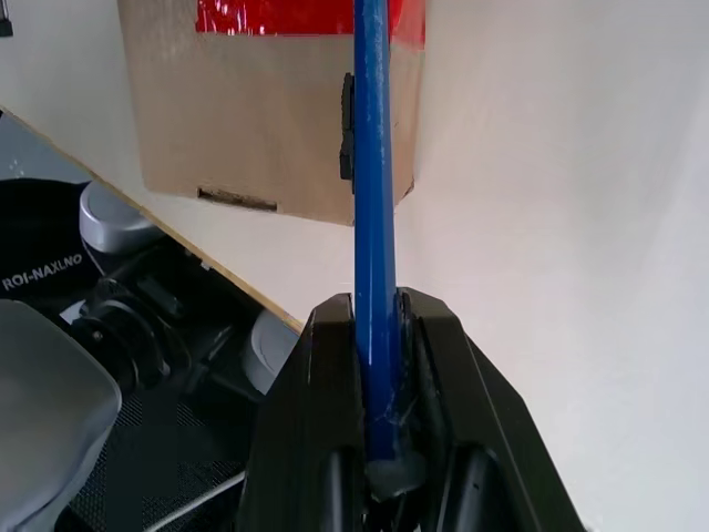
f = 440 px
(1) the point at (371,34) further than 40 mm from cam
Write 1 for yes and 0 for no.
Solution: 1
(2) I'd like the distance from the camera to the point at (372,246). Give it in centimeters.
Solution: 7.9
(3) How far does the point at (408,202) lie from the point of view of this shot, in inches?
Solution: 7.7
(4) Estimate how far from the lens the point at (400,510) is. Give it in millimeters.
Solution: 64
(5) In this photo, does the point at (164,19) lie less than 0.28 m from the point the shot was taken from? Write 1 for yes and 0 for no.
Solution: 1
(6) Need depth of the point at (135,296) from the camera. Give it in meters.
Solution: 0.358
